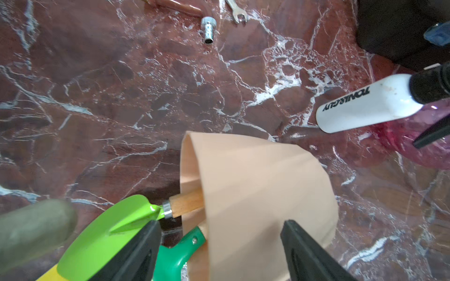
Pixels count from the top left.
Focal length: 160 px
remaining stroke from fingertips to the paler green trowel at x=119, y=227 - 4.5 centimetres
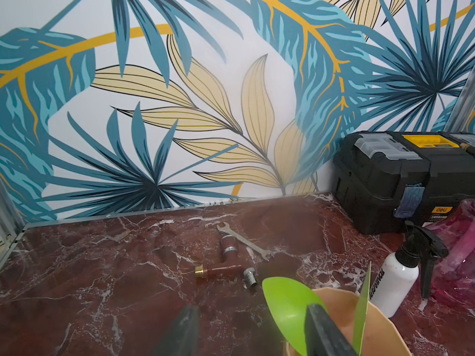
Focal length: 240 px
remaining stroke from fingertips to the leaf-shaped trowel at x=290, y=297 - 13.1 centimetres
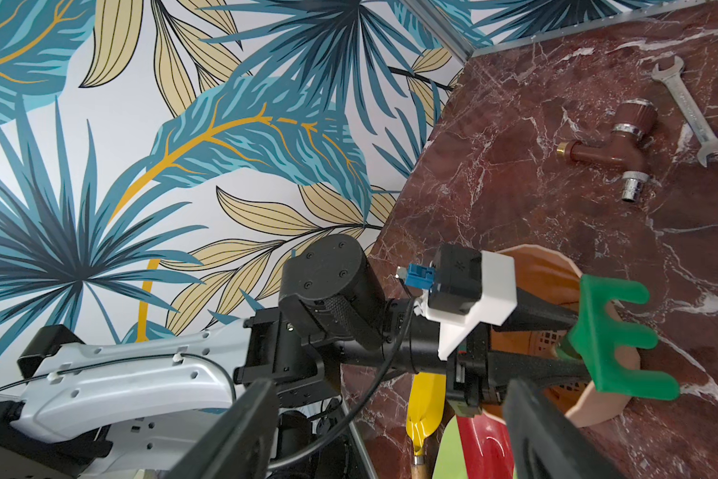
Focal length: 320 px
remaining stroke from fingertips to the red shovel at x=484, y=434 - 16.3 centimetres
